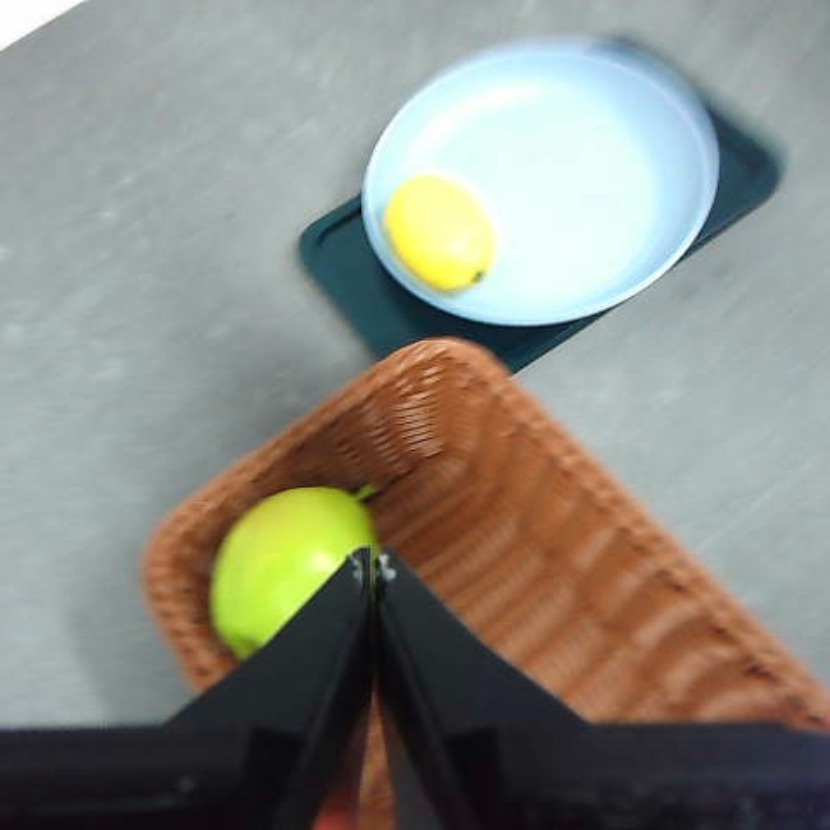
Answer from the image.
How do the green apple and the plate compare, which is closer to the camera?
[a] the plate
[b] the green apple
b
How wide is the lemon from the gripper's point of view?
[a] 46 millimeters
[b] 71 millimeters
[c] 109 millimeters
b
Between the basket at (533, 521) and the green apple at (277, 561), what's the distance?
[a] 137 millimeters
[b] 73 millimeters
a
Roughly how far is the lemon at (438, 234) from the plate at (587, 172) in the actual scene?
[a] 87 millimeters
[b] 134 millimeters
b
